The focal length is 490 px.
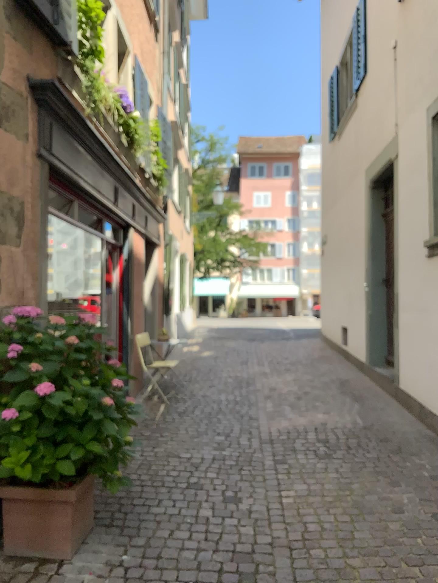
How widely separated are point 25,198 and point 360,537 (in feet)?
9.14

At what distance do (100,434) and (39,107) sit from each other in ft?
6.76

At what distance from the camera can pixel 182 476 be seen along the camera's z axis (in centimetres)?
371

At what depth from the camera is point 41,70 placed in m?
3.31

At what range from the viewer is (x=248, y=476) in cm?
375

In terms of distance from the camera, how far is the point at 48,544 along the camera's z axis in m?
2.61

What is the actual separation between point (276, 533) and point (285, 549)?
0.55 feet

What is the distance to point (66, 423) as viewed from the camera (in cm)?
257

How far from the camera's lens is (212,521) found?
120 inches

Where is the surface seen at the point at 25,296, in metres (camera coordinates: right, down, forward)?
(-1.16, 0.04, 2.94)

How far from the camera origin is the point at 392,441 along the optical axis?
442 cm

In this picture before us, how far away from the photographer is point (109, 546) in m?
2.74

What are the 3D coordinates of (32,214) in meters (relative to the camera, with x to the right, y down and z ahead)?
(-1.13, -0.45, 2.96)

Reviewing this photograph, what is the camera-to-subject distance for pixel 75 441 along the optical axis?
2549 mm

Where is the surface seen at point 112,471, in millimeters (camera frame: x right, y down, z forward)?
(-592, 995, 2703)

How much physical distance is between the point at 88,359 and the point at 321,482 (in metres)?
1.91

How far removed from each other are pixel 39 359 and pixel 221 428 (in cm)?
271
